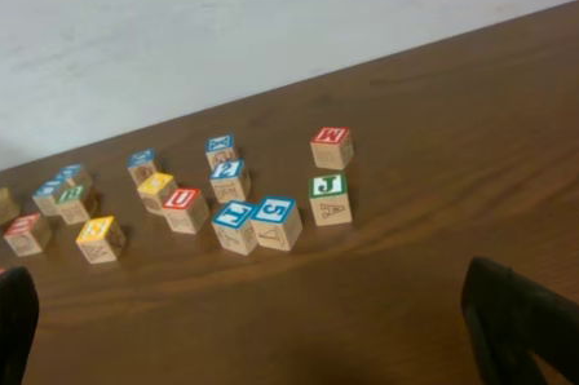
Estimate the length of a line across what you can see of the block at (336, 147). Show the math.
True span ≈ 3.9 cm
Edge pixels: (312, 147), (352, 147)
Span in pixels = 352 - 312 = 40 px
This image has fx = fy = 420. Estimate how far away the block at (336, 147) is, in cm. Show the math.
Distance = focal length · true span / span in pixels = 420 · 3.9 / 40 = 41.0 cm
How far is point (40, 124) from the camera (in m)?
0.63
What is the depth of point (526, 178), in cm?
33.3
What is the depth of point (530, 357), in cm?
8.1
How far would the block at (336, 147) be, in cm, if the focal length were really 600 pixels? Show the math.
Distance = focal length · true span / span in pixels = 600 · 3.9 / 40 = 58.5 cm
